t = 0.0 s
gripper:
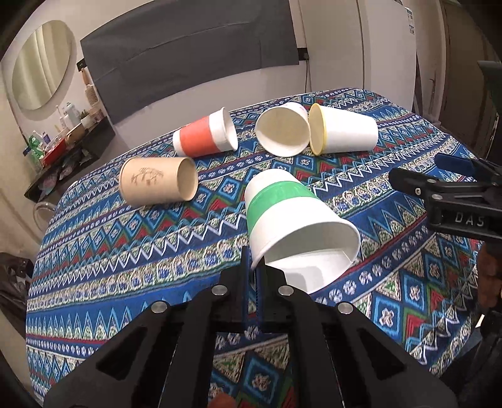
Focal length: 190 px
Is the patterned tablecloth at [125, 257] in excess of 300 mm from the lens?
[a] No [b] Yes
[a]
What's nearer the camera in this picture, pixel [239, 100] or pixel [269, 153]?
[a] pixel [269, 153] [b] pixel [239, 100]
[a]
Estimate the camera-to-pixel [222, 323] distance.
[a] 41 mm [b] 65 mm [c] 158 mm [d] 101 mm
[b]
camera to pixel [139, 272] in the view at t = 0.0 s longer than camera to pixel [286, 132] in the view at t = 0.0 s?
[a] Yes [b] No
[b]
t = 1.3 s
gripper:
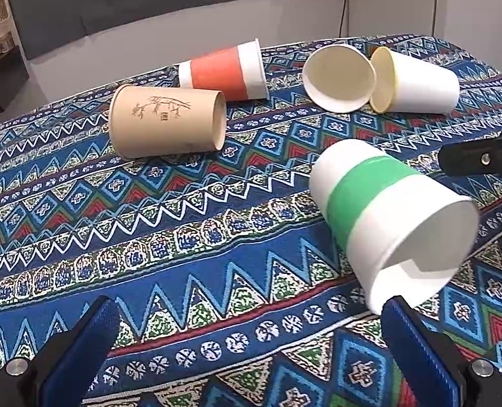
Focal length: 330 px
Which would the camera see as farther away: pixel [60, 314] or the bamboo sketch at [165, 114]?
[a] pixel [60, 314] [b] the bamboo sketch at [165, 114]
[b]
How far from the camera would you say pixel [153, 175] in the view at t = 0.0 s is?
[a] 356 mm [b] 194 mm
[b]
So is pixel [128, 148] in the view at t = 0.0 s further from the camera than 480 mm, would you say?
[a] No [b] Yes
[b]
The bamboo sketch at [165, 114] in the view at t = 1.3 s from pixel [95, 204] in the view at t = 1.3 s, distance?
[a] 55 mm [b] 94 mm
[b]
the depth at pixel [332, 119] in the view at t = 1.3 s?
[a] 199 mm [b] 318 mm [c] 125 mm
[b]
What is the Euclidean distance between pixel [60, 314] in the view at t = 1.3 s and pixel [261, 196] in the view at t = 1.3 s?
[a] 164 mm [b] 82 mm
[a]
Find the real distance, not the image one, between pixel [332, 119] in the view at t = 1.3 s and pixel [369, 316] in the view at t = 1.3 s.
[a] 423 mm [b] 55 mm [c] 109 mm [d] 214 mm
[d]
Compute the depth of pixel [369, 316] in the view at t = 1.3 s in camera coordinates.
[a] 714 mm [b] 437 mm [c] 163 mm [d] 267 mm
[c]
